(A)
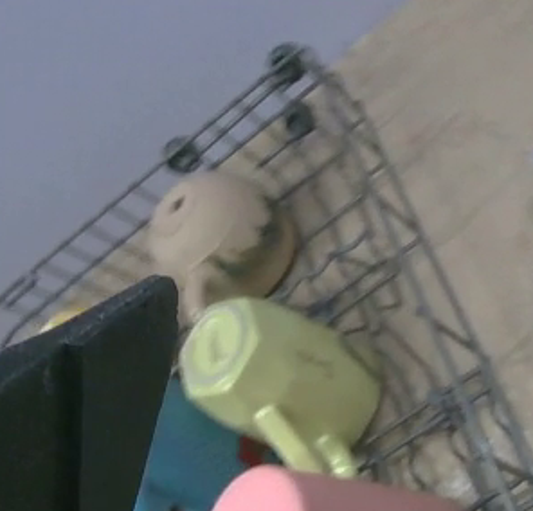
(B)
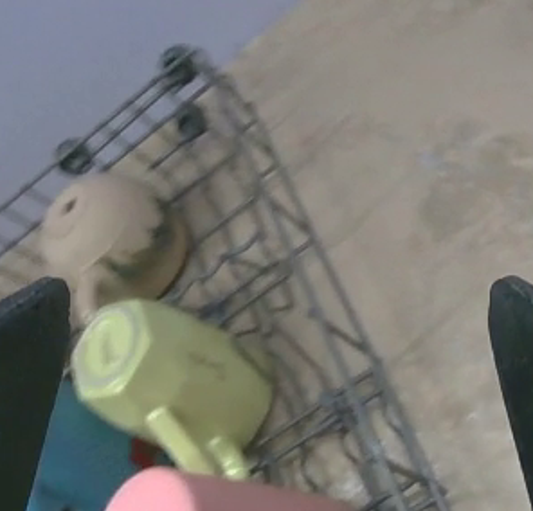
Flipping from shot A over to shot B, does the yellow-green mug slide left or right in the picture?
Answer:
Left.
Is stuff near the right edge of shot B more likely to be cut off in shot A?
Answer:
Yes.
